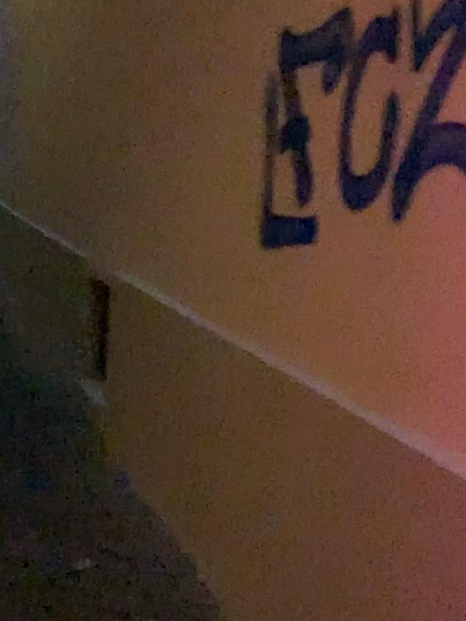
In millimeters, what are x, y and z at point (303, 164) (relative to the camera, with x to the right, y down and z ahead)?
(175, -362, 2889)

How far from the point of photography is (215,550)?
3.48 m

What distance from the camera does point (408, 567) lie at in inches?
87.1

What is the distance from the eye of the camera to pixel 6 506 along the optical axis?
426 centimetres

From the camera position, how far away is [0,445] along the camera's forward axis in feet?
16.3

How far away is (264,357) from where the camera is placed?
3.06 meters

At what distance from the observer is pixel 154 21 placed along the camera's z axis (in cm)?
448

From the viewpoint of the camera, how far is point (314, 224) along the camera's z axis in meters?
2.81

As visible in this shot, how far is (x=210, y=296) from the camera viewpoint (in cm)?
366

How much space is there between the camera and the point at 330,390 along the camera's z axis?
264 cm

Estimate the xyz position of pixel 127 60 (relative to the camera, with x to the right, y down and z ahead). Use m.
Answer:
(-0.45, -1.05, 4.89)
